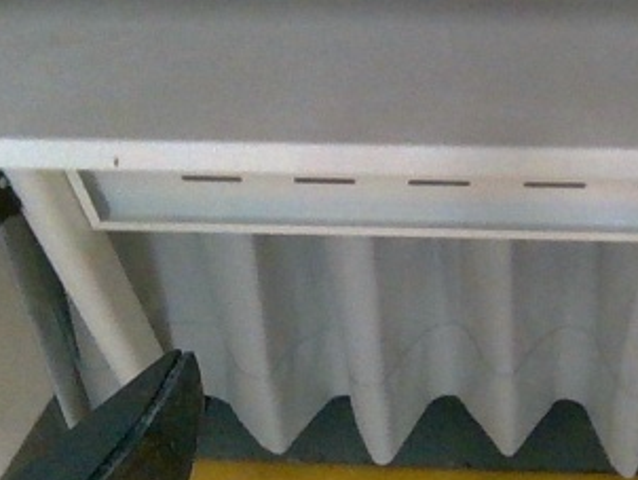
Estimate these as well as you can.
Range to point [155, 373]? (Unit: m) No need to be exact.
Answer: The distance from the camera to point [155, 373] is 0.10 meters.
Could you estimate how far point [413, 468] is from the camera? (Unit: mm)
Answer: Looking through the camera, point [413, 468] is about 858 millimeters away.
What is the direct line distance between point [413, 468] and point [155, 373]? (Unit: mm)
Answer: The segment joining point [413, 468] and point [155, 373] has a length of 800 millimeters.
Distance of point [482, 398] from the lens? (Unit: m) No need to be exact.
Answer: The camera is separated from point [482, 398] by 0.86 meters.
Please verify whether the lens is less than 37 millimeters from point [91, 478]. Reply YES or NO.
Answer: NO
